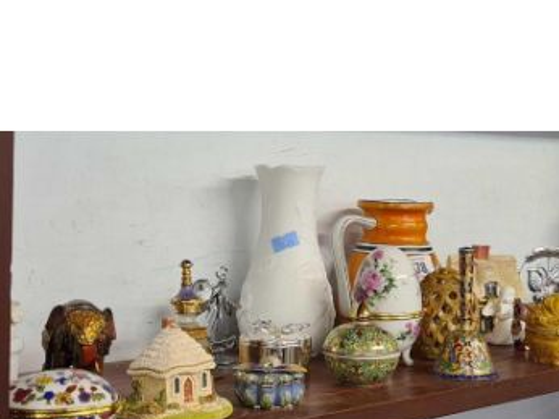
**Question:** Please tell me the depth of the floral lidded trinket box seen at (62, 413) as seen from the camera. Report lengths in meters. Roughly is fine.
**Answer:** 1.3 meters

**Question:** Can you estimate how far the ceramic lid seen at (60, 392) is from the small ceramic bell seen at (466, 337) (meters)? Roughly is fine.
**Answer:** 0.5 meters

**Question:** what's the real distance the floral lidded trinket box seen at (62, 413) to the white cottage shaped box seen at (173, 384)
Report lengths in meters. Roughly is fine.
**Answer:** 0.1 meters

